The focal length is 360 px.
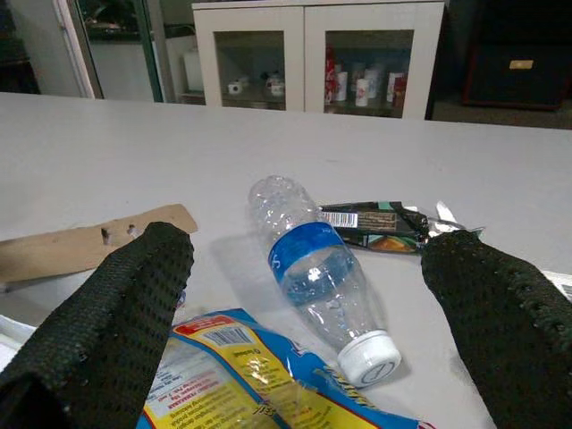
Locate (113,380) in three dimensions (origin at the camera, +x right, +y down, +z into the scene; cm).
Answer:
(-3.0, 2.9, 6.1)

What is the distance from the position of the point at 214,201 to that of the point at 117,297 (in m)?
0.284

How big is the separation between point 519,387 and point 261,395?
4.05 inches

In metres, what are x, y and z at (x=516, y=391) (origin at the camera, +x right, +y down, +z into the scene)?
(0.043, 0.033, 0.066)

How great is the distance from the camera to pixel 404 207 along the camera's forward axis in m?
0.273

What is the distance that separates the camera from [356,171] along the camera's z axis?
1.294 ft

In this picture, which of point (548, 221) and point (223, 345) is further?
point (548, 221)

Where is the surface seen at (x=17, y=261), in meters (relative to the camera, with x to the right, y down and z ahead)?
(-0.198, 0.036, 0.263)

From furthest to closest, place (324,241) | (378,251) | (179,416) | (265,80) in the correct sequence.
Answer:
(265,80)
(378,251)
(324,241)
(179,416)

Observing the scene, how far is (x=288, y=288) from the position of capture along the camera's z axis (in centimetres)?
20.8

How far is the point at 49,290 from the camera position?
0.819 ft

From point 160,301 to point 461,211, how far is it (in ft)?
0.973

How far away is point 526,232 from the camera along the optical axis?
0.277m

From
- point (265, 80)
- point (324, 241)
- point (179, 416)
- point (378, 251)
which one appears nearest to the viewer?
point (179, 416)

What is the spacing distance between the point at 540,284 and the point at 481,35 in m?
1.009

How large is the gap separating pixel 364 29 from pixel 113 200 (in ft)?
2.674

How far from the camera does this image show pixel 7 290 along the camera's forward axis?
9.88 inches

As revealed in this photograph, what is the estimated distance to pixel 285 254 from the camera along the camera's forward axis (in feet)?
0.704

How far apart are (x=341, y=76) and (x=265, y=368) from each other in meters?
1.013

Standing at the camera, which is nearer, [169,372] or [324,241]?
[169,372]

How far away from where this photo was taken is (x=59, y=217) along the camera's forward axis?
0.327 m

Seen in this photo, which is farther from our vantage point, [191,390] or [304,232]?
[304,232]

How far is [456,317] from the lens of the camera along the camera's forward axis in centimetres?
8.7
